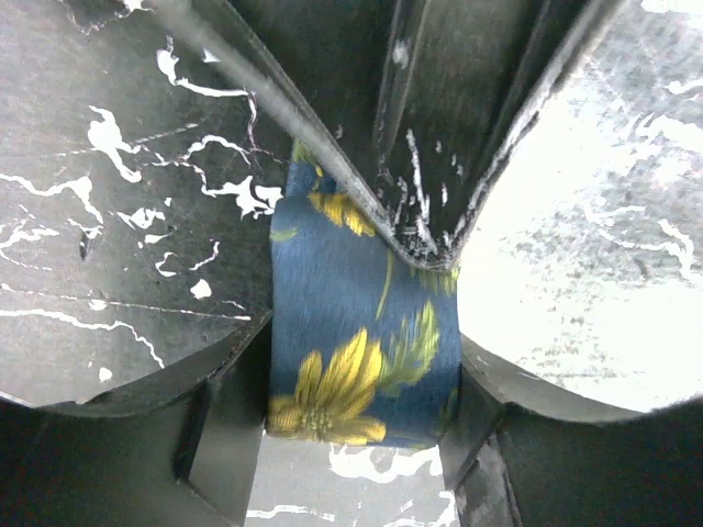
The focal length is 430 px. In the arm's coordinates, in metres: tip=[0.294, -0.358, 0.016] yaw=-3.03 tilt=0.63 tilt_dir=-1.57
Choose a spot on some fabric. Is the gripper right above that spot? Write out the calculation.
Fabric: pixel (367, 351)
Where the gripper would land: (347, 323)
Gap right in the picture ≈ 0.001 m
Gap up in the picture ≈ 0.011 m (as if seen from straight overhead; perspective puts the point's pixel below the landing spot)
Picture right, in the arm's axes = (cos(yaw), sin(yaw)) = (cos(-3.03), sin(-3.03)) = (-0.994, -0.111)
Picture up, in the arm's axes = (-sin(yaw), cos(yaw)) = (0.111, -0.994)
Move = gap right · picture right + gap up · picture up = 0.001 · (-0.994, -0.111) + 0.011 · (0.111, -0.994) = (0.000, -0.011) m
Target = tip + move = (0.294, -0.358) + (0.000, -0.011) = (0.294, -0.369) m
Length of the move = √(0.000² + (-0.011)²) = 0.011 m
Lined up (within 0.02 m)? 0.011 < 0.02, so yes
